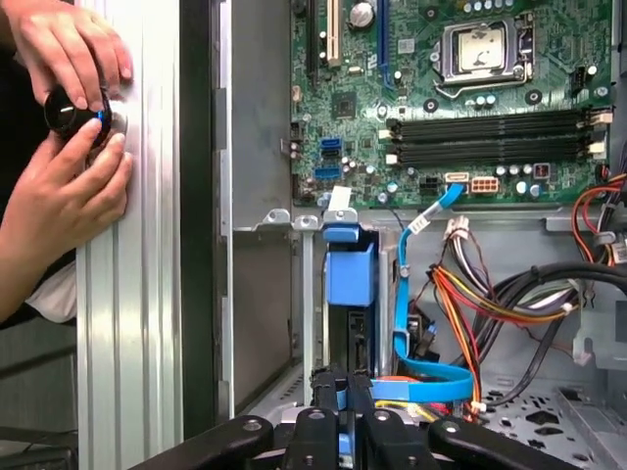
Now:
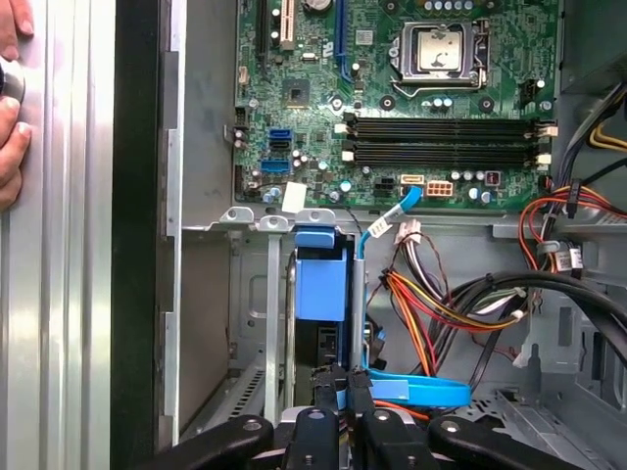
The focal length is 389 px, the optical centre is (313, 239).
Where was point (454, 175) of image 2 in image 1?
[499, 171]
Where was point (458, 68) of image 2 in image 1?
[500, 64]
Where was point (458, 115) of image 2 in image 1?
[503, 110]
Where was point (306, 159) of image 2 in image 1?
[354, 164]
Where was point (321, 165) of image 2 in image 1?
[369, 169]
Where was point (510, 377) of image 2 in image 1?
[573, 375]
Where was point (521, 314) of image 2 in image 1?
[570, 307]
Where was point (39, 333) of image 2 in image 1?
[141, 323]
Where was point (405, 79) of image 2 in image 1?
[446, 81]
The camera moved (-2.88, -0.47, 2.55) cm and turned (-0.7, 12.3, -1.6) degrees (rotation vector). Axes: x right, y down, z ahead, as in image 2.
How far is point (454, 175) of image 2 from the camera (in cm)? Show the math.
Same point in image 1: (499, 171)
Lens distortion: small
Without the rotation = (499, 171) rotated by (0.7, -12.3, 1.6) degrees = (407, 175)
Shift in x = 407 - 454 = -47 px
Pixels from centre = 407 - 313 = 94 px
Depth = (focal length · move right - pixels from centre · move ahead) / shift = (389 · (-2.88) - 94 · 2.55) / (-47) = (-1120.32 - 239.7) / (-47) = -1360.02 / (-47) = 28.9 cm
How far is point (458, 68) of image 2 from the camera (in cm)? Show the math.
Same point in image 1: (500, 64)
Lens distortion: small
Without the rotation = (500, 64) rotated by (0.7, -12.3, 1.6) degrees = (411, 75)
Shift in x = 411 - 458 = -47 px
Pixels from centre = 411 - 313 = 98 px
Depth = (focal length · move right - pixels from centre · move ahead) / shift = (389 · (-2.88) - 98 · 2.55) / (-47) = (-1120.32 - 249.9) / (-47) = -1370.22 / (-47) = 29.2 cm
